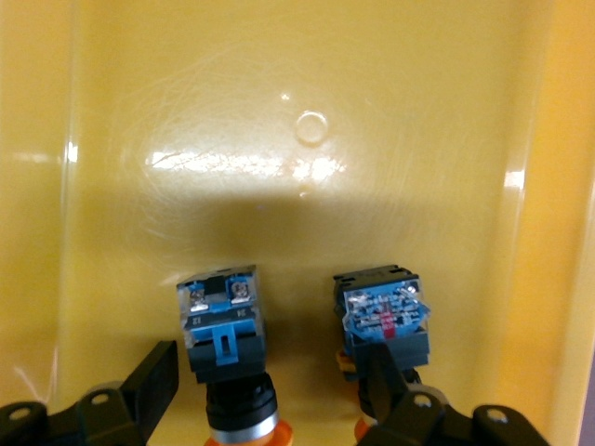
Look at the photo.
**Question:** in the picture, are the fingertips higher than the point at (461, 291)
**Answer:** no

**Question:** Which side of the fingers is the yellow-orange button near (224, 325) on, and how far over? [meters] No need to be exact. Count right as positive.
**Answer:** -0.02

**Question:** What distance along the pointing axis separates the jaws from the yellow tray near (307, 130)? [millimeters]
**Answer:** 14

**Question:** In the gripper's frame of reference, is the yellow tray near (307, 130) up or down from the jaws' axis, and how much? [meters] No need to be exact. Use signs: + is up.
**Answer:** 0.10

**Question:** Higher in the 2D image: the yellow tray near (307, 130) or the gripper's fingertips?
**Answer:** the yellow tray near (307, 130)

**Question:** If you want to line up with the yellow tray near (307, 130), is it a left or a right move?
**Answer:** right

